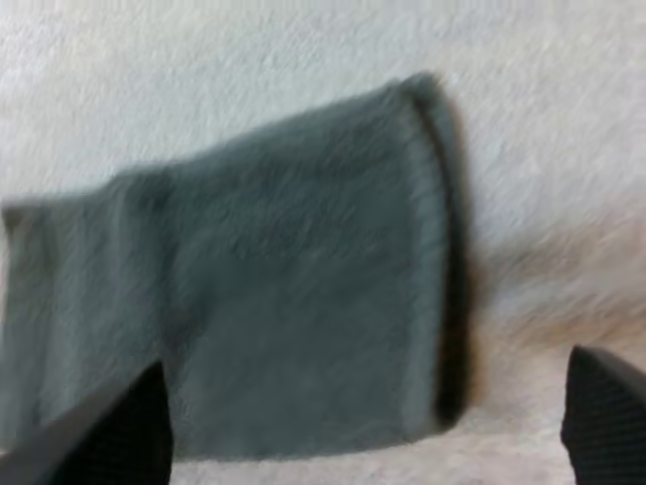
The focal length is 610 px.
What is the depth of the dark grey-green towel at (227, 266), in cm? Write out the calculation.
Real span ≈ 15.4 cm
Edge pixels: (222, 147), (236, 458)
Apparent span = √((236 - 222)² + (458 - 147)²) = 311 px
Distance = focal length × real span / apparent span = 610 × 15.4 / 311 = 30.2 cm
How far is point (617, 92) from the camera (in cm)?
22.8
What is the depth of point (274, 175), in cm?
29.9
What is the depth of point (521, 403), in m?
0.235
